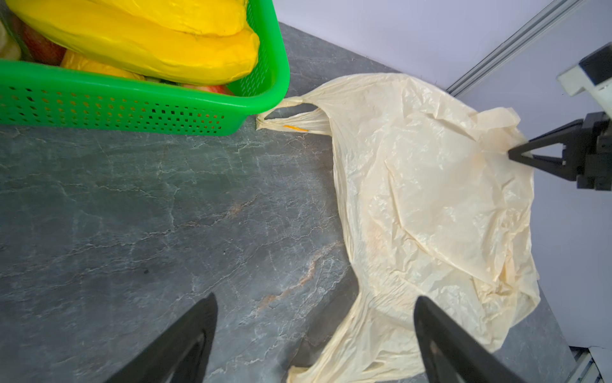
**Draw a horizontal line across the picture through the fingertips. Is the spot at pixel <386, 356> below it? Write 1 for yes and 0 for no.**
1.

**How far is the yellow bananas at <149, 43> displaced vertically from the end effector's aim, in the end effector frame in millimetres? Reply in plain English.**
Moving 108 mm up aligns it.

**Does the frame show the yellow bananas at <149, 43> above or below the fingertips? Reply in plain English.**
In the frame, the yellow bananas at <149, 43> is above the fingertips.

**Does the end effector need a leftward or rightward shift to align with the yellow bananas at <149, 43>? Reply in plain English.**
Left!

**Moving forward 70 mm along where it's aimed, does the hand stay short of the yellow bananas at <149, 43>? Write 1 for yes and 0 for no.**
1

